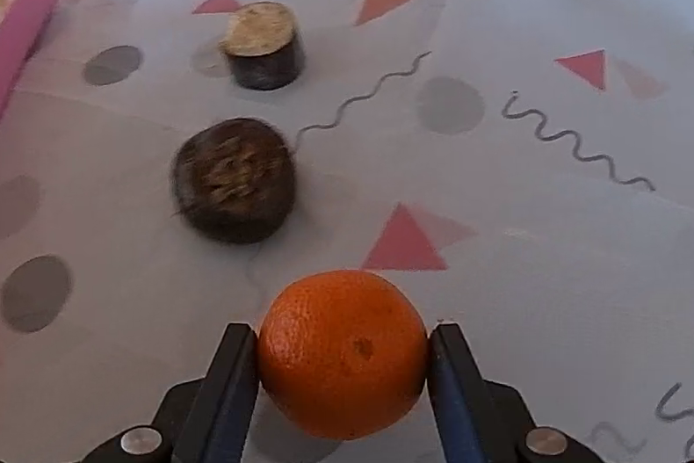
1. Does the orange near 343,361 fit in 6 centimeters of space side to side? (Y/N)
Y
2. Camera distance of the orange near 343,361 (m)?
Around 0.104 meters
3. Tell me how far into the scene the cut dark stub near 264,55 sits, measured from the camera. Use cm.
Around 20.3 centimeters
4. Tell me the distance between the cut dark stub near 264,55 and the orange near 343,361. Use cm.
Around 13.5 centimeters
